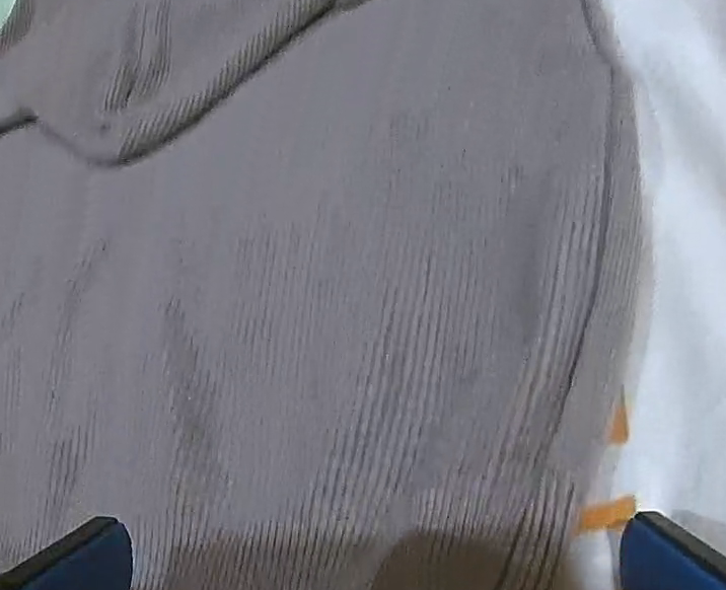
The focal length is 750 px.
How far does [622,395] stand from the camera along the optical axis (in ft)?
0.530

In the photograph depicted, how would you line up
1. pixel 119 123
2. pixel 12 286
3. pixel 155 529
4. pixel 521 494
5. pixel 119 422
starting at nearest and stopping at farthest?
pixel 521 494 → pixel 155 529 → pixel 119 422 → pixel 12 286 → pixel 119 123

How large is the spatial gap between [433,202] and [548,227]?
1.81 inches

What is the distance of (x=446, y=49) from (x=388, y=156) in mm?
60

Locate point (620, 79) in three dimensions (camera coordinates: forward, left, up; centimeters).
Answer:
(23.1, -8.3, 7.2)

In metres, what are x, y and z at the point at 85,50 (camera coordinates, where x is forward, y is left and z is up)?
(0.389, 0.155, 0.139)

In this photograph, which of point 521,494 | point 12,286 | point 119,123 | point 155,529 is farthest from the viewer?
point 119,123

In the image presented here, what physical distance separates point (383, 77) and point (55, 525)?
203 mm

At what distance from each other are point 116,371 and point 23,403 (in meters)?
0.045

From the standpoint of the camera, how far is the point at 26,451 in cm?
24.6

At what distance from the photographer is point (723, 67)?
22.4 centimetres

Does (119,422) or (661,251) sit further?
(119,422)

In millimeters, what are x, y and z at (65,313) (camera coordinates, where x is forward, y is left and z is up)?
(279, 116, -6)

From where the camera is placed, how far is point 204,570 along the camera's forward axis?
196 mm

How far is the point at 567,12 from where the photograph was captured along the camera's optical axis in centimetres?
26.5

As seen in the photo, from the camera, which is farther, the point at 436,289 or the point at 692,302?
the point at 436,289

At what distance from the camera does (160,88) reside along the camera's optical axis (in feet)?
1.157

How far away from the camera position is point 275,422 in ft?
0.704

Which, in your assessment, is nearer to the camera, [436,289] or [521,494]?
[521,494]

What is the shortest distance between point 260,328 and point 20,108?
26.2 centimetres

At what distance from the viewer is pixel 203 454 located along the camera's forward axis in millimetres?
217

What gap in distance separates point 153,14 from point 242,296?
0.208 m

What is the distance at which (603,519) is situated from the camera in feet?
0.465
